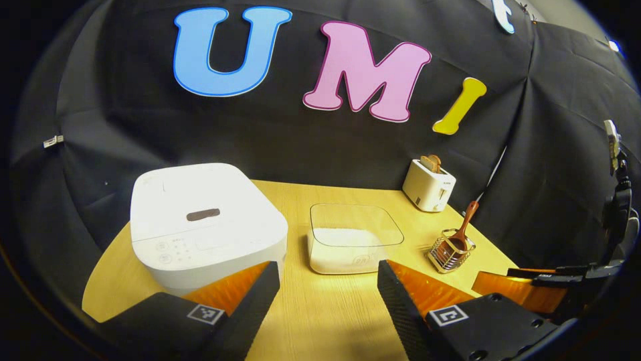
[request] Distance from camera to pixel x=509, y=132: does it exceed 100 centimeters?
[reply] No
[request] How far apart, point to point, are pixel x=509, y=132 and pixel x=442, y=274?
[reply] 69.3 centimeters or so.
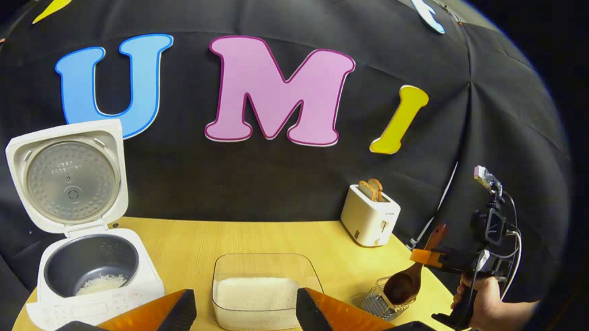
[request] Distance from camera to the table at x=248, y=238: does it exceed 31 centimeters?
[reply] Yes
[request] How far apart, point to point, are pixel x=356, y=220 and the table at x=248, y=238?
[reply] 37.0 centimeters or so.
